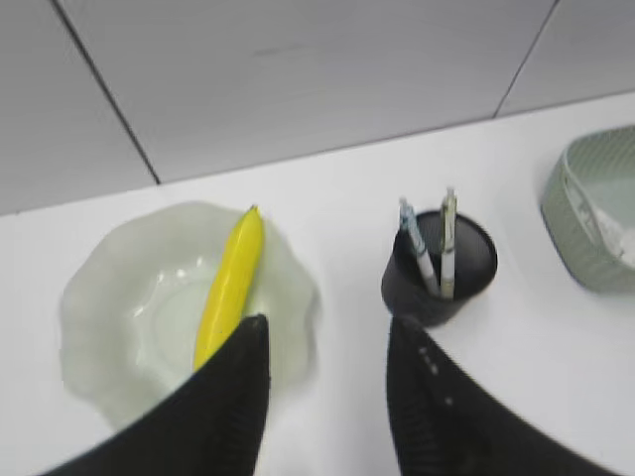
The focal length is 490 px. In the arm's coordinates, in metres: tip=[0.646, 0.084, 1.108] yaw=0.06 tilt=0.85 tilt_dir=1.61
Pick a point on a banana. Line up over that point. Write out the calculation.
Banana: at (231, 282)
Going straight down, the gripper lands at: (310, 444)
Offset right in the picture ≈ -0.073 m
Offset up in the picture ≈ 0.125 m
Picture right, in the arm's axes = (cos(yaw), sin(yaw)) = (cos(0.06), sin(0.06)) = (0.998, 0.060)
Picture up, in the arm's axes = (-sin(yaw), cos(yaw)) = (-0.060, 0.998)
Move = offset right * picture right + offset up * picture up = -0.073 * (0.998, 0.060) + 0.125 * (-0.060, 0.998) = (-0.080, 0.120) m
Goal = tip + move = (0.646, 0.084) + (-0.080, 0.120) = (0.566, 0.204) m
Distance to move = sqrt((-0.080)^2 + 0.120^2) = 0.144 m
Lined up before the move (within 0.02 m)? 0.144 >= 0.02, so no
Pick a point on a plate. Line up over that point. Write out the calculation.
Plate: at (109, 327)
Going straight down, the gripper lands at: (310, 444)
Offset right in the picture ≈ -0.184 m
Offset up in the picture ≈ 0.093 m
Picture right, in the arm's axes = (cos(yaw), sin(yaw)) = (cos(0.06), sin(0.06)) = (0.998, 0.060)
Picture up, in the arm's axes = (-sin(yaw), cos(yaw)) = (-0.060, 0.998)
Move = offset right * picture right + offset up * picture up = -0.184 * (0.998, 0.060) + 0.093 * (-0.060, 0.998) = (-0.189, 0.082) m
Goal = tip + move = (0.646, 0.084) + (-0.189, 0.082) = (0.457, 0.166) m
Distance to move = sqrt((-0.189)^2 + 0.082^2) = 0.206 m
Lined up before the move (within 0.02 m)? 0.206 >= 0.02, so no
